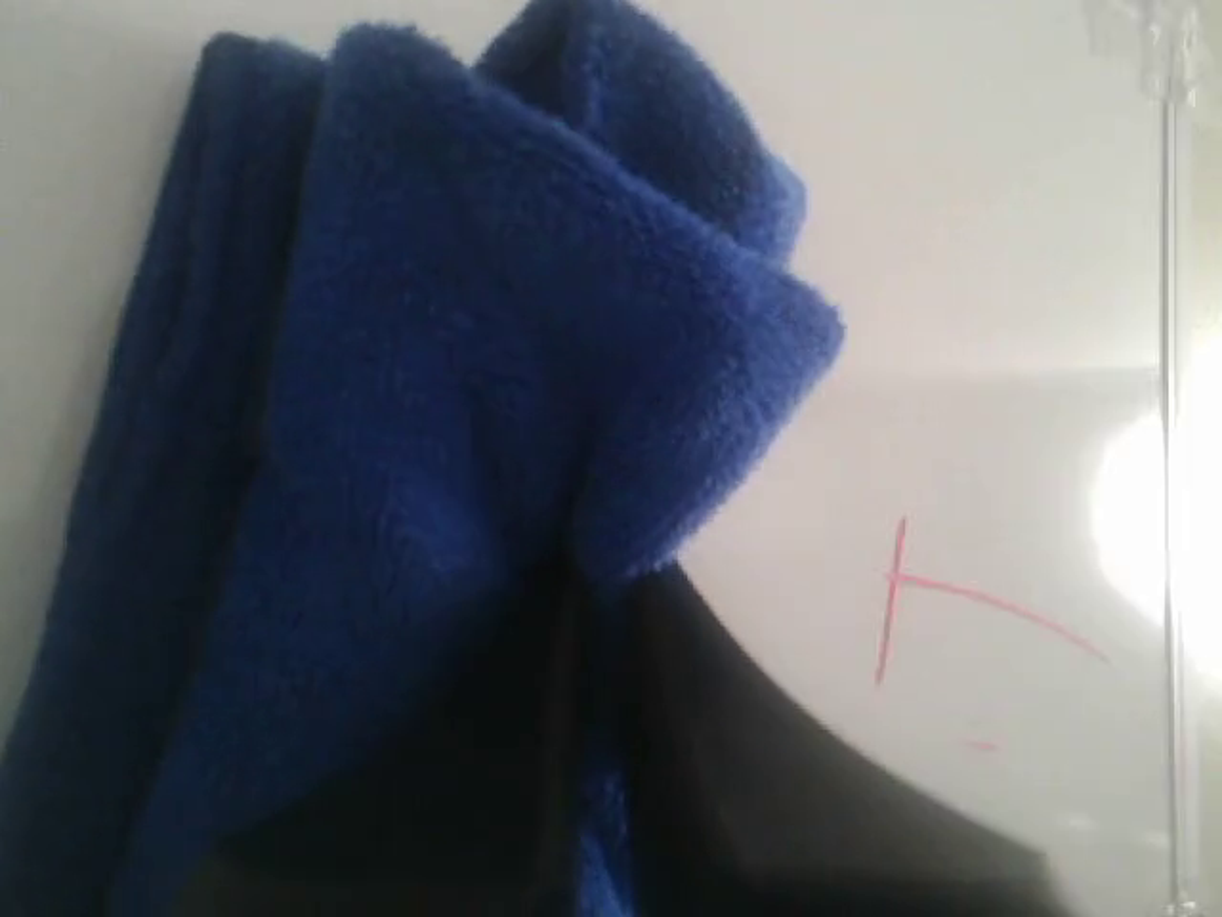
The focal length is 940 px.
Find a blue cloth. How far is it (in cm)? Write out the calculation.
Pixel: (468, 325)
Edges: (103, 400), (672, 556)
Span in the image = √((672 − 103)² + (556 − 400)²) = 590 px
Physical span ≈ 7.0 cm
Depth = focal length × physical span / span in the image = 940 × 7.0 / 590 = 11.2 cm
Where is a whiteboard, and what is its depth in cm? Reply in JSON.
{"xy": [974, 157], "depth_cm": 23.4}
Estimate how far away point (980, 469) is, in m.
0.23
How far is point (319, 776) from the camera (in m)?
0.10
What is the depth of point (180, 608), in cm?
10.8
